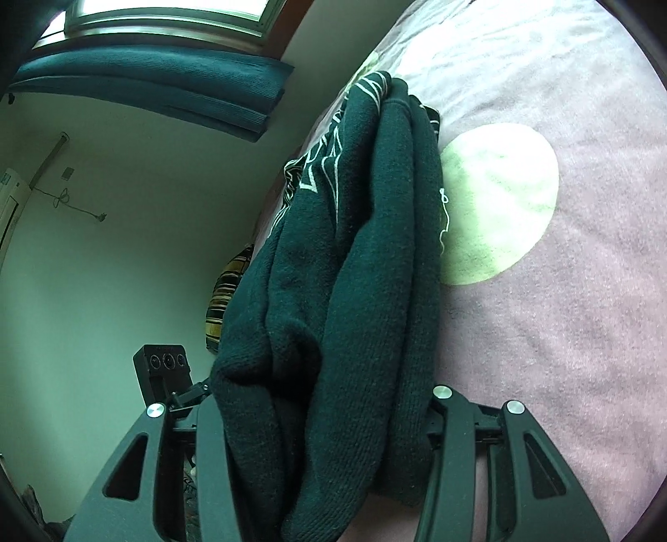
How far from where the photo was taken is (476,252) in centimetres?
10.1

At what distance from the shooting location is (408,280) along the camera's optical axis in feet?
0.266

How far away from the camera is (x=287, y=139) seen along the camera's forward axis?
80.3cm

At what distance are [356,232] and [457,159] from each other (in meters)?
0.087

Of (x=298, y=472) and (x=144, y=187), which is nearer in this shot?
(x=298, y=472)

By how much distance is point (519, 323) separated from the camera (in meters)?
0.072

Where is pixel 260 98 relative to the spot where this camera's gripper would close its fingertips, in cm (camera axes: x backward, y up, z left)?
(-40.2, 51.5, 19.6)

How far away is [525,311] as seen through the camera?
0.234 ft

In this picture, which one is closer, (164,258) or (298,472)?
(298,472)

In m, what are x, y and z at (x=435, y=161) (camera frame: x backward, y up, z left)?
(-0.110, 0.058, -0.051)

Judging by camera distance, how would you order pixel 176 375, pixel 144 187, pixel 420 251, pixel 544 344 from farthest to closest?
pixel 144 187
pixel 176 375
pixel 420 251
pixel 544 344

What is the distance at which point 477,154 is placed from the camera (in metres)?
0.111

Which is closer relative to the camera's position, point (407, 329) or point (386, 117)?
point (407, 329)

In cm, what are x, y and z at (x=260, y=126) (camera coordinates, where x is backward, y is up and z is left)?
(-57.6, 40.9, 19.7)

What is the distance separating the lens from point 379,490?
0.206ft

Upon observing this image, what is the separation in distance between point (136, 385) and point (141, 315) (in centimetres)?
33.1

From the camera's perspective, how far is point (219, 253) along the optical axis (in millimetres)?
1122

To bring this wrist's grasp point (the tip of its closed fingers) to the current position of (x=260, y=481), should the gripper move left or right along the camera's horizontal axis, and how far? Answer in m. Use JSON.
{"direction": "left", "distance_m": 0.023}

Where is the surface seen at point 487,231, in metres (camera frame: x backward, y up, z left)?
(-0.097, 0.021, -0.068)

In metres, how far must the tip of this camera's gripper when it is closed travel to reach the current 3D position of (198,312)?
1.103

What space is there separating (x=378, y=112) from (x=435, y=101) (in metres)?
0.090

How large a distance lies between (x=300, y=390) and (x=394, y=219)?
0.067 meters

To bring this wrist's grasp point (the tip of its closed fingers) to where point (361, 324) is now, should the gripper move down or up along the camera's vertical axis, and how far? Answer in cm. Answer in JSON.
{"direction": "up", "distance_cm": 2.3}

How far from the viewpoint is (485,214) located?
100 mm

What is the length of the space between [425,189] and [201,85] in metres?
0.759

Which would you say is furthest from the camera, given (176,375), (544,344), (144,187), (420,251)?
(144,187)

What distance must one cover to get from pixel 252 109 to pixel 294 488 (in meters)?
0.746
